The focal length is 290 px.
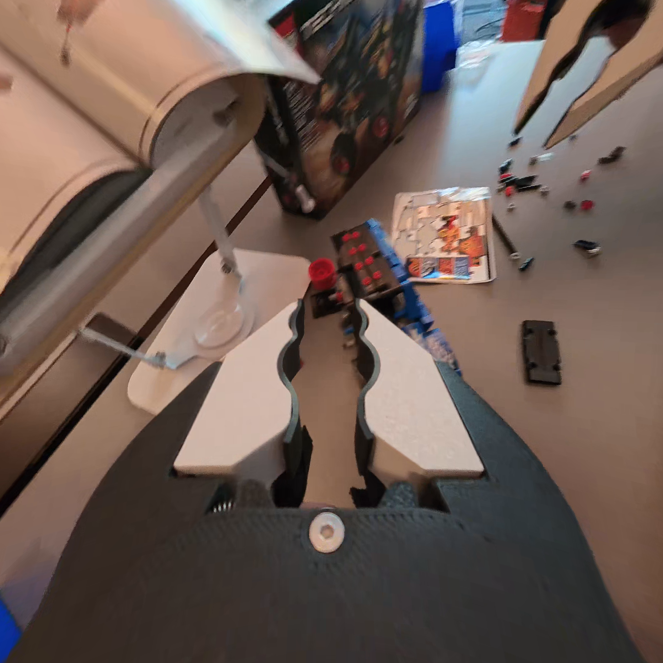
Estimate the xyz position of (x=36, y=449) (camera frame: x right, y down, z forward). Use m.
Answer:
(-0.338, 0.136, 0.323)

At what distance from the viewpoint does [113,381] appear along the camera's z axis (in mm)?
343

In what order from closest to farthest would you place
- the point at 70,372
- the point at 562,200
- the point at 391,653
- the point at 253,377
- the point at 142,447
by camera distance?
the point at 391,653
the point at 142,447
the point at 253,377
the point at 562,200
the point at 70,372

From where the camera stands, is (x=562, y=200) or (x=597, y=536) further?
(x=562, y=200)

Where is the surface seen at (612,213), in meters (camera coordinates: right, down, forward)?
(0.286, -0.120, 0.296)

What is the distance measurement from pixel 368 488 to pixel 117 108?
0.295m

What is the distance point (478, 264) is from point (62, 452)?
0.496 m

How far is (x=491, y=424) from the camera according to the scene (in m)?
0.073

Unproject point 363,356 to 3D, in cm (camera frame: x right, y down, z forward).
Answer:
(1.1, 0.9, 10.4)

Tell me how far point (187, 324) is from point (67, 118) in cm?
23.0

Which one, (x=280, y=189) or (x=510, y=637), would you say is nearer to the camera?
(x=510, y=637)

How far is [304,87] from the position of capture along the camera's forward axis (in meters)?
0.278

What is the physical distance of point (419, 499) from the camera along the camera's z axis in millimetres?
65

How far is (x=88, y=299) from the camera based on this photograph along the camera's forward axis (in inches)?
6.81

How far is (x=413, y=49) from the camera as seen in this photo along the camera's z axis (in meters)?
0.375

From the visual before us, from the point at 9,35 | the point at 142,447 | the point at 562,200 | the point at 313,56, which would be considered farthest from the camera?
the point at 562,200

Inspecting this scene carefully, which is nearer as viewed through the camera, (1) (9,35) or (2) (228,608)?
(2) (228,608)

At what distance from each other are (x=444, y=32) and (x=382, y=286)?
1.429 ft

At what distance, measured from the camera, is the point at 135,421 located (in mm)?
310

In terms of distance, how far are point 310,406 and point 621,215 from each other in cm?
36.6

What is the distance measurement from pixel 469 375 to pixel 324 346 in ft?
0.455

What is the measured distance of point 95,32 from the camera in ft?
0.474

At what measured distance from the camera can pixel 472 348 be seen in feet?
0.869
